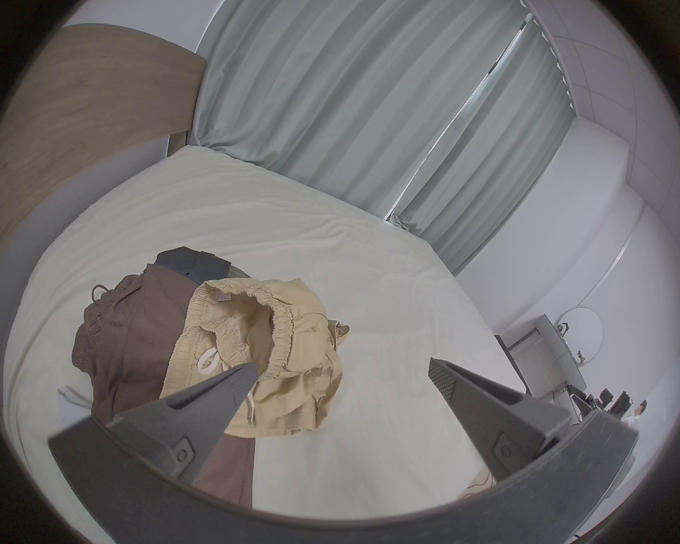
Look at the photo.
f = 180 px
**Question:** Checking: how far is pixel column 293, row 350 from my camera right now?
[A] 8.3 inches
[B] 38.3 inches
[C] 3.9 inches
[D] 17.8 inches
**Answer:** A

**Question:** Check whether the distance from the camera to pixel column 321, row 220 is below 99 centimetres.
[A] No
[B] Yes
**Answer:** B

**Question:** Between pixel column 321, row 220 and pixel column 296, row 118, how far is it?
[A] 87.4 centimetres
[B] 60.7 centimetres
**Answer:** B

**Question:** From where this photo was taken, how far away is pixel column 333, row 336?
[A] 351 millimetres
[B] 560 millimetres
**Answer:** A

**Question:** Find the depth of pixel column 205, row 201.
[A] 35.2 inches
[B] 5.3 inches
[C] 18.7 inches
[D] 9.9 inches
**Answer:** C

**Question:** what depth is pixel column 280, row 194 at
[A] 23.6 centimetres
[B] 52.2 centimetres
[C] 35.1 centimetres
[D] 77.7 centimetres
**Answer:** D

